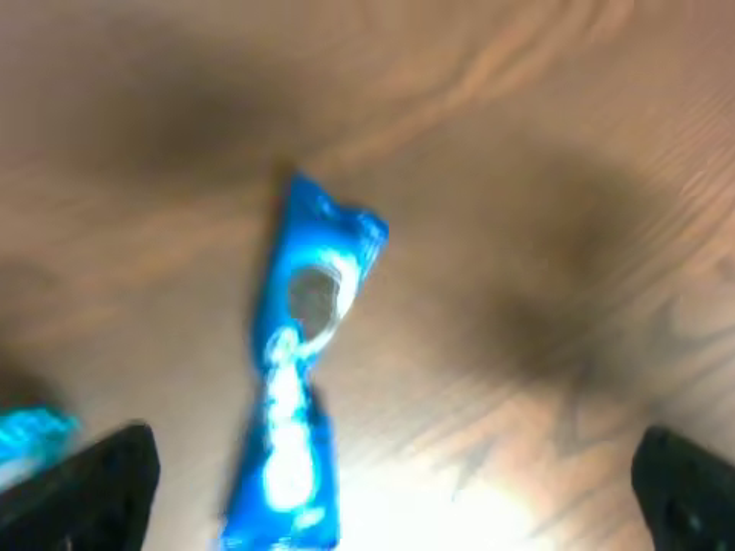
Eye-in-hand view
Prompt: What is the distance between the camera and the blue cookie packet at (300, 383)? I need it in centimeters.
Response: Maybe 25.0 cm.

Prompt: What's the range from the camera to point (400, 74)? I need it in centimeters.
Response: 31.5 cm from the camera.

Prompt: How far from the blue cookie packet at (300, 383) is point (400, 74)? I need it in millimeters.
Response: They're about 201 mm apart.

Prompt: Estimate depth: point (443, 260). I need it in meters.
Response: It's roughly 0.305 m from the lens.

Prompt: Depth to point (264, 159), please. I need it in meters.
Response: Somewhere near 0.293 m.

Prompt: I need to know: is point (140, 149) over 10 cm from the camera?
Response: Yes

